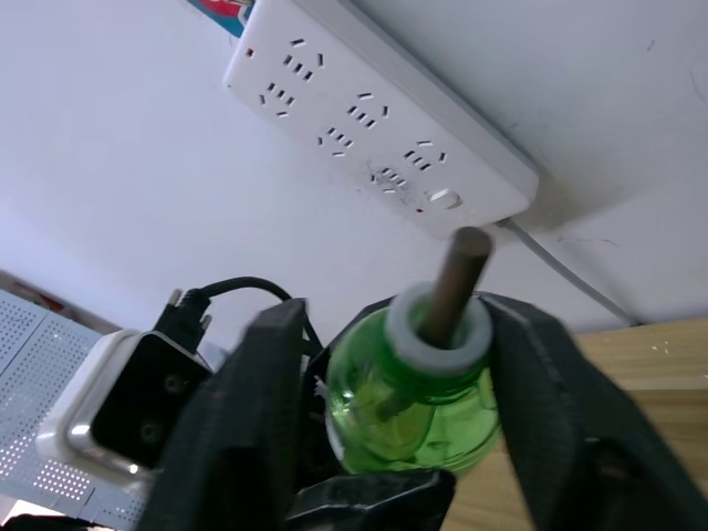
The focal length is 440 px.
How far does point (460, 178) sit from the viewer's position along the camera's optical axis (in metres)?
0.250

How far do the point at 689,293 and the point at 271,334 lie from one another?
335 millimetres

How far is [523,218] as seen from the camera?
0.301 meters

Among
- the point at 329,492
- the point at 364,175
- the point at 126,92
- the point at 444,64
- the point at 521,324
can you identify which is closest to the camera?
the point at 521,324

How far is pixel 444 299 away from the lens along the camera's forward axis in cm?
7.8

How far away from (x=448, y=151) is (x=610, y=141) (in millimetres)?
86

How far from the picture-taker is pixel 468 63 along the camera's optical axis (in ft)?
0.732

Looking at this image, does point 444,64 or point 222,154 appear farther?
point 222,154

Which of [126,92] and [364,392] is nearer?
[364,392]

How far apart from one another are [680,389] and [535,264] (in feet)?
0.425

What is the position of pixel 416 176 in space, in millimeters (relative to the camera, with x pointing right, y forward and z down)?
(39, 263, -53)

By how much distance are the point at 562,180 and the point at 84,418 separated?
0.265 m

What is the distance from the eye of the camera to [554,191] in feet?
0.886

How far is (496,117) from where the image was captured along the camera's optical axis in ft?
0.793

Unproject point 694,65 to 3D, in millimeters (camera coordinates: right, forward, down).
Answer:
(148, 185, -86)

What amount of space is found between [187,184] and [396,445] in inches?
16.67

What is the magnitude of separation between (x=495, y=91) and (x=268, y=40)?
0.402ft

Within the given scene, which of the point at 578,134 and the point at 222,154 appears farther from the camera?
the point at 222,154

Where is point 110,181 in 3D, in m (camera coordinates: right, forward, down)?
(-0.297, 0.525, -0.100)

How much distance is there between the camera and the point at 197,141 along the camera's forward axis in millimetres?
380

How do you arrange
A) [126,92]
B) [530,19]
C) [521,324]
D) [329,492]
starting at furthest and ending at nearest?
[126,92] → [530,19] → [329,492] → [521,324]

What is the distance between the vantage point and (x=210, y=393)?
0.067 meters

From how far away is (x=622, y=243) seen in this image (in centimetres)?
28.6
